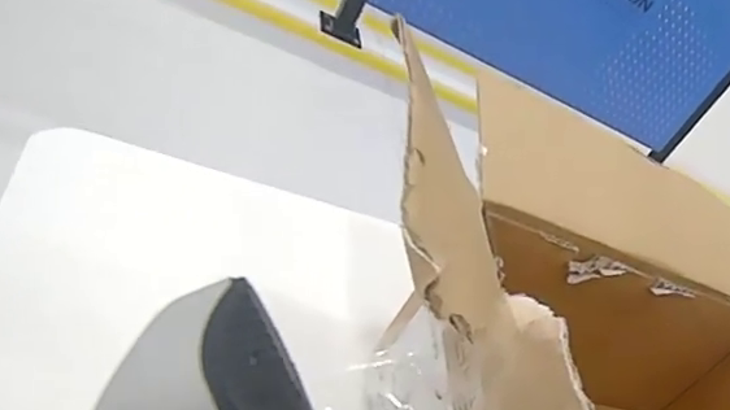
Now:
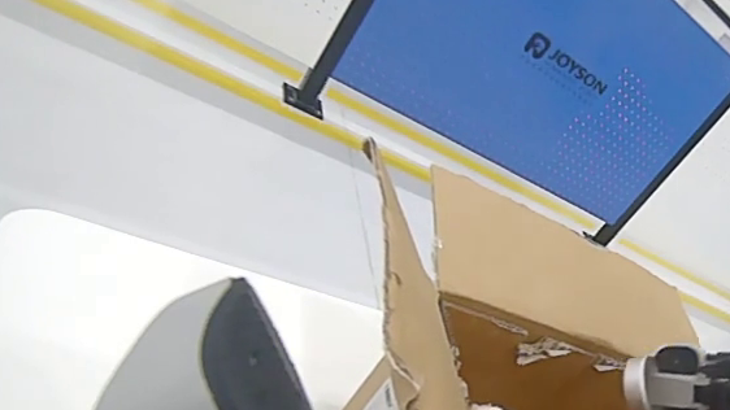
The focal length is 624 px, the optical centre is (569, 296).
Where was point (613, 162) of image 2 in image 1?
[660, 85]
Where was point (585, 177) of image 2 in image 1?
[630, 101]
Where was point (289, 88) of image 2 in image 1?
[325, 17]
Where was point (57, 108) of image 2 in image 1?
[97, 44]
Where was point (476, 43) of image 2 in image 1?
out of view
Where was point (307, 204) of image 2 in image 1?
[348, 136]
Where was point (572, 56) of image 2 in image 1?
out of view
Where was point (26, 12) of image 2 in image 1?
out of view
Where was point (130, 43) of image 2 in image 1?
out of view
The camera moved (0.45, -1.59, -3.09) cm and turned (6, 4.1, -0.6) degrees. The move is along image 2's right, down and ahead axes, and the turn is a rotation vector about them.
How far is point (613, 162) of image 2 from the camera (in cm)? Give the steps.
Same point in image 1: (660, 85)
Lens distortion: small
Corrected for the turn = (660, 85) rotated by (-6, -4.1, 0.6) degrees = (615, 158)
Parallax in y = 158 − 162 = -4 px, too small to triangulate
Estimated depth ≈ 270.0 cm
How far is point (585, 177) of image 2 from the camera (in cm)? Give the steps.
Same point in image 1: (630, 101)
Lens distortion: small
Corrected for the turn = (630, 101) rotated by (-6, -4.1, 0.6) degrees = (586, 172)
Parallax in y = 172 − 177 = -5 px, too small to triangulate
Estimated depth ≈ 270.2 cm
